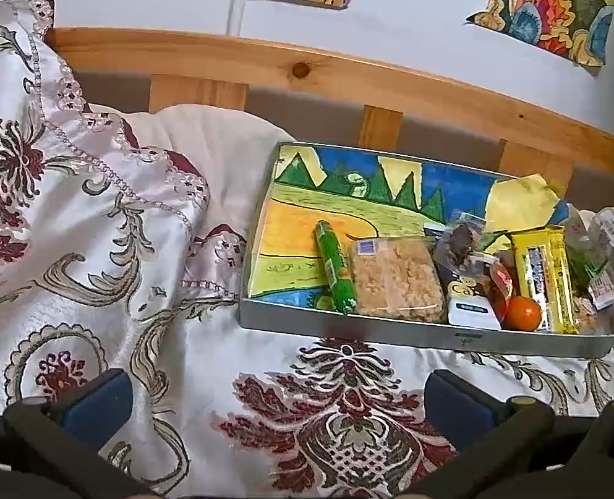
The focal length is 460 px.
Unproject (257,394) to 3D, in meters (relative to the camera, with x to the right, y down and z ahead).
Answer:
(-0.031, 0.093, 0.284)

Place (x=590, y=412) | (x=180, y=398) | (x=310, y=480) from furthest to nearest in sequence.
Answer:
(x=590, y=412)
(x=180, y=398)
(x=310, y=480)

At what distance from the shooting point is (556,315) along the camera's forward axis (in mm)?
356

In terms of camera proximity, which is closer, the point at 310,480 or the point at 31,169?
the point at 310,480

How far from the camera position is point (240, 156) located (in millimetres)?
497

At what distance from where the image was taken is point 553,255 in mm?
372

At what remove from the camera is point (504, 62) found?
561 millimetres

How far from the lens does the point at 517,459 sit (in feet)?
0.227

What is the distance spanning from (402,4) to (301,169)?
0.265 m

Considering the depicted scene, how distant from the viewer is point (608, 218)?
1.331ft

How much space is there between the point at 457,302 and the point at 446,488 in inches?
12.37

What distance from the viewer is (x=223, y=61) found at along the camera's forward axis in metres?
0.500

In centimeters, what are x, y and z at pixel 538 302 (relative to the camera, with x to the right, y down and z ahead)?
(20.4, 4.5, 36.5)

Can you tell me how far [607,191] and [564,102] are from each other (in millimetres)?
145

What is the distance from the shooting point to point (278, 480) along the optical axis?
229mm

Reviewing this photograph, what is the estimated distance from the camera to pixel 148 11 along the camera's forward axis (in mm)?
526

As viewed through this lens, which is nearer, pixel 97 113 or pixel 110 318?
pixel 110 318

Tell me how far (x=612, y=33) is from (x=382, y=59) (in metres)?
0.382

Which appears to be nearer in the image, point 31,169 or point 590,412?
point 590,412

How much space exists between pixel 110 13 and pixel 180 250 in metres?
0.395

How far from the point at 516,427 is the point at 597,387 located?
0.328 metres

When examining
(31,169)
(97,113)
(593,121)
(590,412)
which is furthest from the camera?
(593,121)

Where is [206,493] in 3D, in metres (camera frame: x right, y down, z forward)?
(-0.050, 0.126, 0.208)
